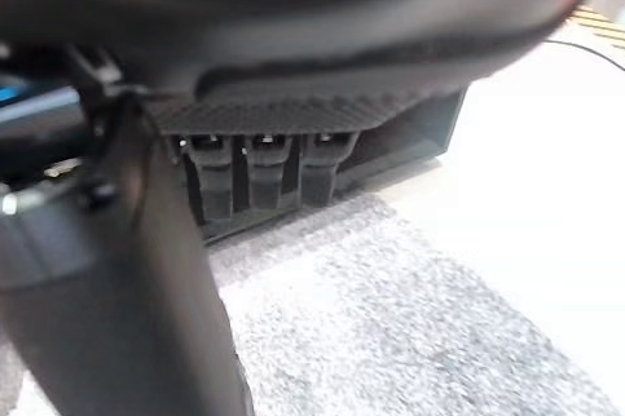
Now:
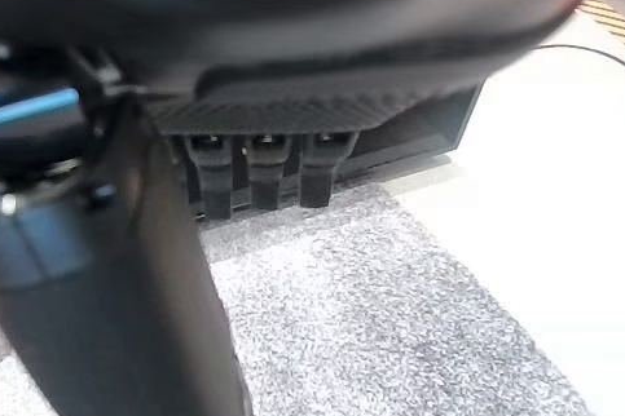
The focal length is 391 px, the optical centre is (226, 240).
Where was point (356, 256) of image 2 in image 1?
[361, 269]
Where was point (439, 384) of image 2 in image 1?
[462, 394]
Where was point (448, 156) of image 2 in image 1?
[438, 161]
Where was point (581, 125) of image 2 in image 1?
[562, 118]
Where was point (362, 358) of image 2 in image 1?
[381, 374]
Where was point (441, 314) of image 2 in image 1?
[454, 321]
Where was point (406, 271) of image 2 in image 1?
[413, 280]
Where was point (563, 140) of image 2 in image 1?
[547, 134]
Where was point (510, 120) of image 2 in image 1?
[492, 119]
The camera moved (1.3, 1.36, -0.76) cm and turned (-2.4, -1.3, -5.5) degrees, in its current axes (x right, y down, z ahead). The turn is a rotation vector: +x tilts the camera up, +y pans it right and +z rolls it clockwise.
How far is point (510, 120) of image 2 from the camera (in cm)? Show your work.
In image 1: (492, 119)
Lens distortion: small
Without the rotation = (492, 119) rotated by (2.4, 1.3, 5.5) degrees = (520, 126)
Shift in x = 520 - 510 = 10 px
Pixels from centre = 520 - 226 = 294 px
Depth = (focal length · move right - pixels from centre · move ahead) / shift = (391 · 1.3 - 294 · (-0.76)) / 10 = (508.3 - (-223.44)) / 10 = 731.74 / 10 = 73.2 cm
